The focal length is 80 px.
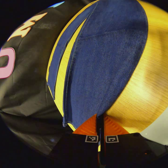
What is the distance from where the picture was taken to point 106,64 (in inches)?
4.98

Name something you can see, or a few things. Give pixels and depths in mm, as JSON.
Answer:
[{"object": "jeans", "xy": [104, 65], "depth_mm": 130}]

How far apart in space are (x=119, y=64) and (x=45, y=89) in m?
0.825

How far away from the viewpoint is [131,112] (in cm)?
9.0

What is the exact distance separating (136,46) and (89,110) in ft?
0.578

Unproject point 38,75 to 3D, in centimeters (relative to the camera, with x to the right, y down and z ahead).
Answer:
(-47.5, -9.1, 65.8)

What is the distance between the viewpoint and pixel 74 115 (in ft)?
0.749

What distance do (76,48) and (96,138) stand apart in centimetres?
24.4

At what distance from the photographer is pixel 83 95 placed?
0.182 m

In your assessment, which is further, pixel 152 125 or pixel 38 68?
pixel 38 68

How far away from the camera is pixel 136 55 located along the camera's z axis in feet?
0.264

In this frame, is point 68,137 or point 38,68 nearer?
point 68,137

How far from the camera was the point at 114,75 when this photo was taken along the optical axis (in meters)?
0.114

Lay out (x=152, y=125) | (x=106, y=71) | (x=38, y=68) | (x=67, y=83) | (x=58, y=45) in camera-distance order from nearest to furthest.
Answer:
1. (x=152, y=125)
2. (x=106, y=71)
3. (x=67, y=83)
4. (x=58, y=45)
5. (x=38, y=68)

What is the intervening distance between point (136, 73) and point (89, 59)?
0.111 meters

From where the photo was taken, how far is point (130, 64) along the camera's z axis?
0.294ft

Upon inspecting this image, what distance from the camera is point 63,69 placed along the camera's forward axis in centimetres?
31.4

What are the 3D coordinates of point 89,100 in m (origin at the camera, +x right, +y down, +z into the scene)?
(0.010, 0.044, 0.167)
